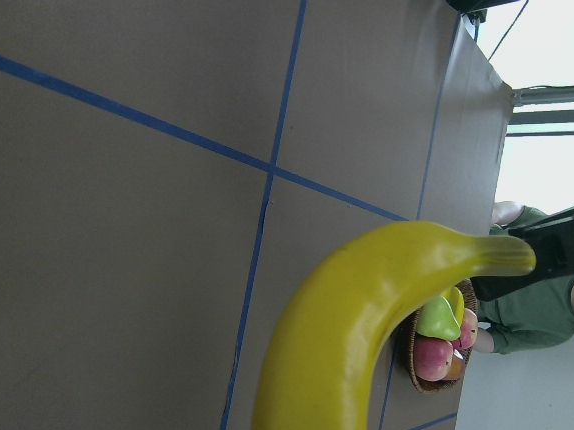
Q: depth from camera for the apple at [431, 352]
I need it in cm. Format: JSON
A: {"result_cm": 81.3}
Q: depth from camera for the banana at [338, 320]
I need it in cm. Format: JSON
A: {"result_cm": 14.9}
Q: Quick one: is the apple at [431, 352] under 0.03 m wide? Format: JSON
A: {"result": false}
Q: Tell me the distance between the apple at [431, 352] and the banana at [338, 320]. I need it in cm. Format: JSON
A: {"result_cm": 73.1}
